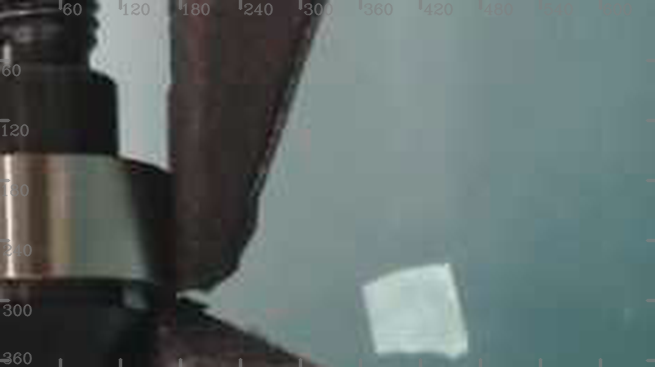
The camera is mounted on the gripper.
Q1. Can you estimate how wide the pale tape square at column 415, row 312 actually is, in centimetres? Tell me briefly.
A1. Best guess: 1.2 cm.

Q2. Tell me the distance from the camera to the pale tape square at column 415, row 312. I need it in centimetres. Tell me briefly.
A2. 22.2 cm.

